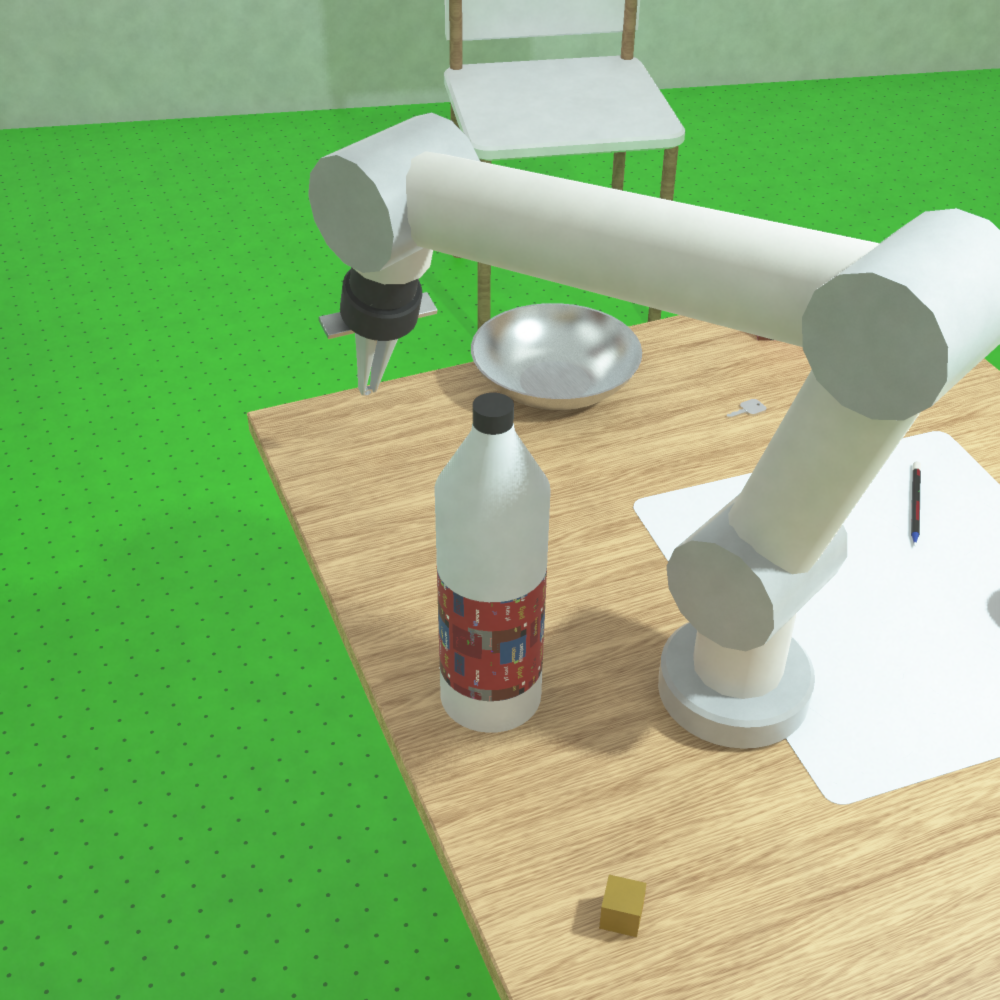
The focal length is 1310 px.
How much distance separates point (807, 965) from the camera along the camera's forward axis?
0.948m

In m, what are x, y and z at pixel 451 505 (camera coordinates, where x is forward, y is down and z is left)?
(0.968, 0.004, 0.036)

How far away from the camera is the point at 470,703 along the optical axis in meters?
1.090

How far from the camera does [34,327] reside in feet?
9.430

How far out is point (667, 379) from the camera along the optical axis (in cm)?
150.9

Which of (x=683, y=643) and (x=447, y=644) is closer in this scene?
(x=447, y=644)

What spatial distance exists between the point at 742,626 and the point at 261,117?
3073mm

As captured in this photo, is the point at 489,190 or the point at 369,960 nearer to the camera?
the point at 489,190

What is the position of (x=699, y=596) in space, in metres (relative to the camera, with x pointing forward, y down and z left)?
(1.029, 0.076, -0.157)

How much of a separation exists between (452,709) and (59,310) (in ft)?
7.000

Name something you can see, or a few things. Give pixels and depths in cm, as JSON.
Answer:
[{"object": "pen", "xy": [916, 501], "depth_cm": 133.2}, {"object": "block", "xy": [622, 905], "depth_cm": 95.2}]

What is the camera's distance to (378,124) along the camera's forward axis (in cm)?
368.5

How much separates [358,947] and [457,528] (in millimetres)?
970

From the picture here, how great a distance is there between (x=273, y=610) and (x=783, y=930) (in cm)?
138.7

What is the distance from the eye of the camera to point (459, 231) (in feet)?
3.322

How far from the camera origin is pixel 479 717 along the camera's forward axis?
1098mm

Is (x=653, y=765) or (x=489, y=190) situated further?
(x=653, y=765)

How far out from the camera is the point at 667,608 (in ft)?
4.019
